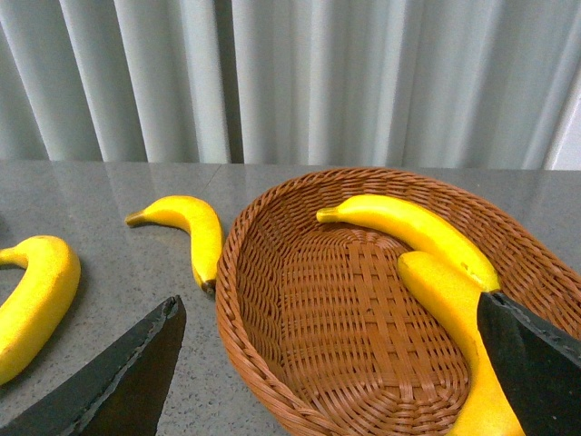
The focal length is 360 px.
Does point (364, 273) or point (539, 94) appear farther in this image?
point (539, 94)

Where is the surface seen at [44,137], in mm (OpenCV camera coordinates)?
(-444, -153, 644)

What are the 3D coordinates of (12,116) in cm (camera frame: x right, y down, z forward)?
(-50.3, -19.1, 64.6)

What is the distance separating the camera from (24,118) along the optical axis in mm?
649

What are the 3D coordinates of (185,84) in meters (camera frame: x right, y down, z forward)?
(-0.183, -0.239, 0.626)

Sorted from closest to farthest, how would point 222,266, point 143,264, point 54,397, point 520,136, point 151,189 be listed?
1. point 54,397
2. point 222,266
3. point 143,264
4. point 151,189
5. point 520,136

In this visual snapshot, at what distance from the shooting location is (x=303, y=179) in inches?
16.06

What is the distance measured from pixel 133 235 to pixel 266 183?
0.709ft

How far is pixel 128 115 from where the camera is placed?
642 millimetres

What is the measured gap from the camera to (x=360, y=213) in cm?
39.5

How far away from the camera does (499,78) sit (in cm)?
56.6

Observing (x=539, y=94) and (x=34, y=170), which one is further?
(x=34, y=170)

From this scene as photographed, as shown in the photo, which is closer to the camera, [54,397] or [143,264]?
[54,397]

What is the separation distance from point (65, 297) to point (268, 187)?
1.032ft

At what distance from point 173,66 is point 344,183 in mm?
391

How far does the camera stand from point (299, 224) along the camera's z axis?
1.311 ft

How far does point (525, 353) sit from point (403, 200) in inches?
13.55

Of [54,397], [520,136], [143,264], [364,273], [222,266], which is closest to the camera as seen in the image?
[54,397]

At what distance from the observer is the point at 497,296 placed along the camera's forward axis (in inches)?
3.67

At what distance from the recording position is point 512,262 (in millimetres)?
318

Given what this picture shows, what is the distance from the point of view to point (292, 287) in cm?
32.8

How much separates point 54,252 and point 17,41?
1.460ft

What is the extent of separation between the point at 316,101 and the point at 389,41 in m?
0.140
